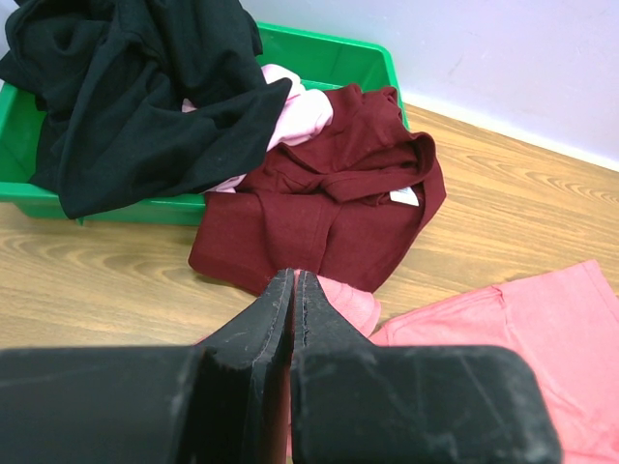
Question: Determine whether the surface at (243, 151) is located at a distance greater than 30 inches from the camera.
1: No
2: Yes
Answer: 1

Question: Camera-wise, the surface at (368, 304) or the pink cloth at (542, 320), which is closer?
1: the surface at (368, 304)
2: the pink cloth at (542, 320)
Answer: 1

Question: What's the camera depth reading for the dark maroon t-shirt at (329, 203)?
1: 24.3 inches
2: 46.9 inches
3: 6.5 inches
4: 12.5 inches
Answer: 4

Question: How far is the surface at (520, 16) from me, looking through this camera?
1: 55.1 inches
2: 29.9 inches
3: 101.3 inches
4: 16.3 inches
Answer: 4

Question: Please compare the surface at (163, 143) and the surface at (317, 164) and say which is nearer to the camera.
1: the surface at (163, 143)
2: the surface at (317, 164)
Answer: 1

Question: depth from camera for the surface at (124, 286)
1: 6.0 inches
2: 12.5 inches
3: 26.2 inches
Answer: 2

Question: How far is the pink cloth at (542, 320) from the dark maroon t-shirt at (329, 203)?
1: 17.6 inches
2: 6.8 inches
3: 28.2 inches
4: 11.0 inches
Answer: 4

